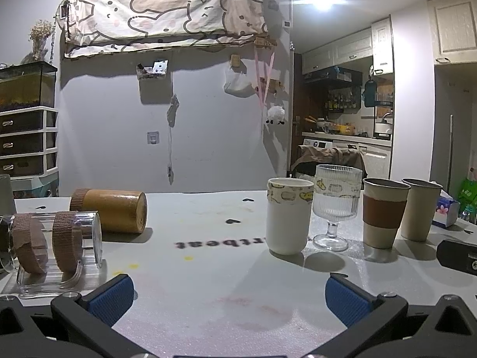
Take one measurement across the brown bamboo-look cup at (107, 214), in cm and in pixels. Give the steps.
Real size ≈ 7.1 cm
Endpoints: (107, 233), (109, 189)
Size in the image = sqrt((109 - 107)^2 + (233 - 189)^2) = 44 px
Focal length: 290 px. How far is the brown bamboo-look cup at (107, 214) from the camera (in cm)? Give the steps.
Depth = focal length * real size / size in the image = 290 * 7.1 / 44 = 46.8 cm
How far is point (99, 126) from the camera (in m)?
1.200
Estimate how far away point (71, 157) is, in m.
1.204
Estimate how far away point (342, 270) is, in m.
0.360
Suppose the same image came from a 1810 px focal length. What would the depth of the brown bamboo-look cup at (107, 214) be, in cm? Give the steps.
Depth = focal length * real size / size in the image = 1810 * 7.1 / 44 = 292.1 cm
